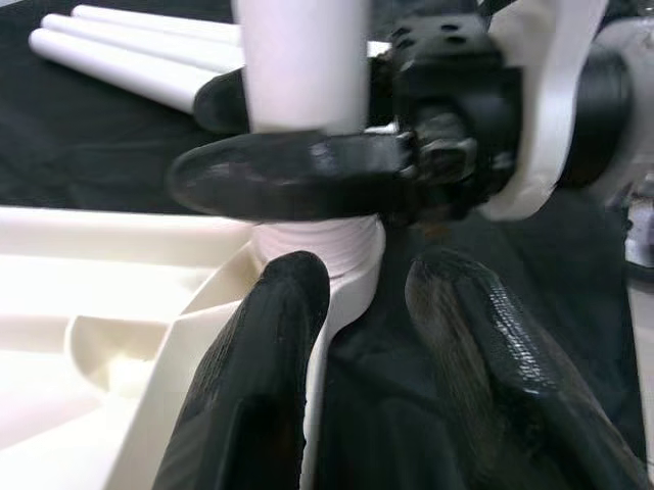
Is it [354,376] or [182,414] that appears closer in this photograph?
[182,414]

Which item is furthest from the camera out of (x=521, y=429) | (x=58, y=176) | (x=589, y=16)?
(x=58, y=176)

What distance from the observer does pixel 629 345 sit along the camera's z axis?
7.61 inches

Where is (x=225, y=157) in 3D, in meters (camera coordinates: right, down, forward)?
(-0.028, -0.024, 0.113)

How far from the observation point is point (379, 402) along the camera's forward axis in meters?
0.18

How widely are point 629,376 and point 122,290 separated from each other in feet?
0.77

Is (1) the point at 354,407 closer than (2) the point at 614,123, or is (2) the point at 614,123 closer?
(2) the point at 614,123

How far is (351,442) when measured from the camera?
16.5 cm

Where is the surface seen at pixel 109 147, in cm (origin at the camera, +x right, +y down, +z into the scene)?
(-15.5, -6.9, 29.3)

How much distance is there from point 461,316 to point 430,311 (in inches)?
0.56

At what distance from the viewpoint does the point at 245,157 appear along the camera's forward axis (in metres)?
0.11

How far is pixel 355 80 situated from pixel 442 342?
0.09m

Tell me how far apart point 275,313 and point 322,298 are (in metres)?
0.03

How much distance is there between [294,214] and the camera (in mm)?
116

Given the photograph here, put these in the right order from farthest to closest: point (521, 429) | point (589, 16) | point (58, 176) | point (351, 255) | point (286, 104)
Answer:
1. point (58, 176)
2. point (351, 255)
3. point (286, 104)
4. point (589, 16)
5. point (521, 429)

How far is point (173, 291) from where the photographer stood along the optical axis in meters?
0.19

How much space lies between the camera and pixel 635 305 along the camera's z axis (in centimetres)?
20.5

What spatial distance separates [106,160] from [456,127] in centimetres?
25.4

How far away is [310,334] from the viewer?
8.0cm

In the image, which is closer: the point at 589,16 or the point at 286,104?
the point at 589,16

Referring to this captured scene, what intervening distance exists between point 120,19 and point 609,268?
423 millimetres

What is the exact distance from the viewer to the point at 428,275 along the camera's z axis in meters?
0.08

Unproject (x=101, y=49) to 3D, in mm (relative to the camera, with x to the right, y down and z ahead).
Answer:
(-185, -160, 337)
